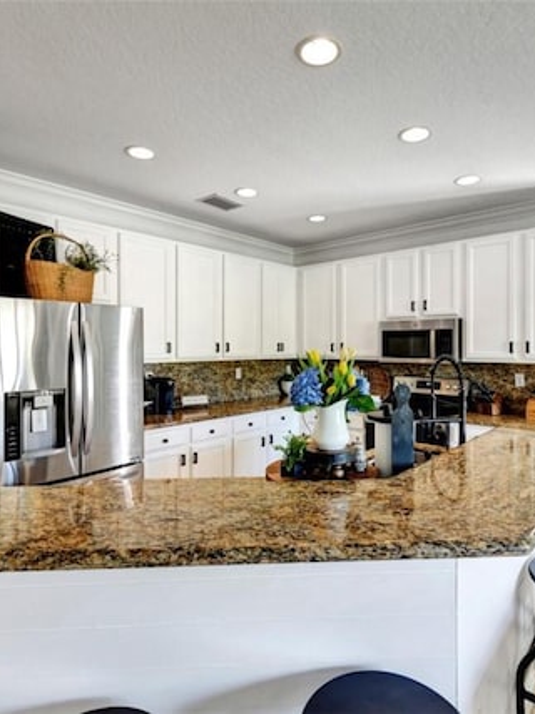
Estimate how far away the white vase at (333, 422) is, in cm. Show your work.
Edges: (335, 402), (335, 451)
Real span: about 21.2 cm
Span in pixels = 451 - 402 = 49 px
Focal length: about 460 px
Depth = focal length * real span / span in pixels = 460 * 21.2 / 49 = 199.0 cm
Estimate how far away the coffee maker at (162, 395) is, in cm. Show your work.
Edges: (159, 376), (159, 414)
Real span: about 32.2 cm
Span in pixels = 414 - 376 = 38 px
Depth = focal length * real span / span in pixels = 460 * 32.2 / 38 = 389.8 cm
